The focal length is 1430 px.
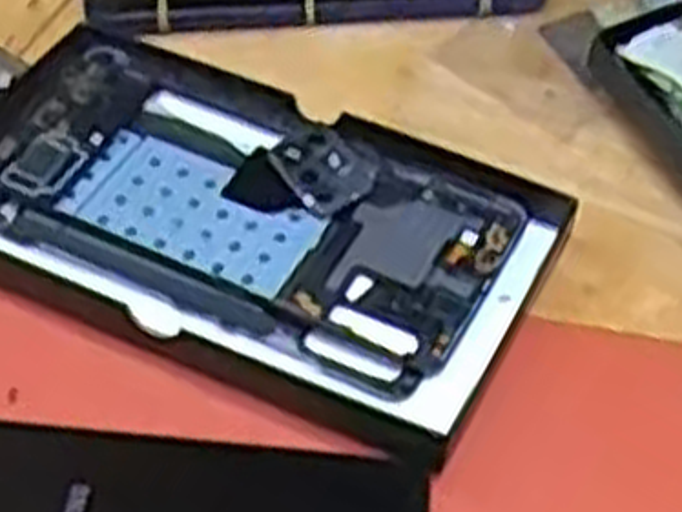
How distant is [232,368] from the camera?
396 mm

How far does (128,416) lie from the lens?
383mm

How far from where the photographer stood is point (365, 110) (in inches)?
18.57

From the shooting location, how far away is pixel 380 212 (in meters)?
0.44

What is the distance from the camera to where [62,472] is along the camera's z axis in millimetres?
372

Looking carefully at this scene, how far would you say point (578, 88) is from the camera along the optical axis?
0.49 m

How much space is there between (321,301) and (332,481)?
0.06m

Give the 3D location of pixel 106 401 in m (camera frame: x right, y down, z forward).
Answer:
(-0.064, 0.040, 0.388)

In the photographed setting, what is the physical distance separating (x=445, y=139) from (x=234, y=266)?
90 millimetres

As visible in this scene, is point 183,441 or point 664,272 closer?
point 183,441

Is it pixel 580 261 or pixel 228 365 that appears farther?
pixel 580 261

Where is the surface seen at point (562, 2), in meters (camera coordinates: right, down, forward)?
(0.078, -0.090, 0.513)

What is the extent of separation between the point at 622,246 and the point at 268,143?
0.380ft

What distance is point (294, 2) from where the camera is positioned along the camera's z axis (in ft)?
1.64

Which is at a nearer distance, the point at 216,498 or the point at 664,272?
the point at 216,498

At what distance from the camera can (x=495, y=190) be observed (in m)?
0.45

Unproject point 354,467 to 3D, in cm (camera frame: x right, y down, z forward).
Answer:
(0.4, 5.6, 37.5)

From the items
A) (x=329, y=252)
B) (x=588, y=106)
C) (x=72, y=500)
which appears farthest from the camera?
(x=588, y=106)

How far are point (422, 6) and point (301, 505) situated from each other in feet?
0.69

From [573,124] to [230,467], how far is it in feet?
0.59

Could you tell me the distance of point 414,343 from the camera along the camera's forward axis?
0.41 meters

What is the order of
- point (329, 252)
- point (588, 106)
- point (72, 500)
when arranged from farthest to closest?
point (588, 106)
point (329, 252)
point (72, 500)

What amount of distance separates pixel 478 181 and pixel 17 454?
16.7cm
